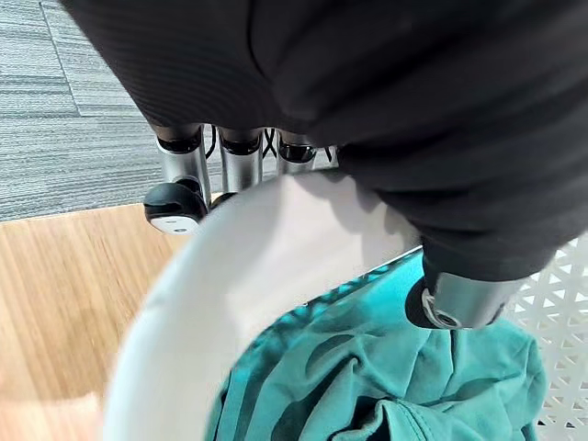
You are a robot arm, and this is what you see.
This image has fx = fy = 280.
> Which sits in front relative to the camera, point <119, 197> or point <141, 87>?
point <141, 87>
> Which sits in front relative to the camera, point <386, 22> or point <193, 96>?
point <386, 22>
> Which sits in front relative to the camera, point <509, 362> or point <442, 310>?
point <442, 310>
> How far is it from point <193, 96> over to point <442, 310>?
Estimated: 9.8 cm.
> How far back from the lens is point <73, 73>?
I'd say 81.3 cm.
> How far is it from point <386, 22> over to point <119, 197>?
90.1 cm
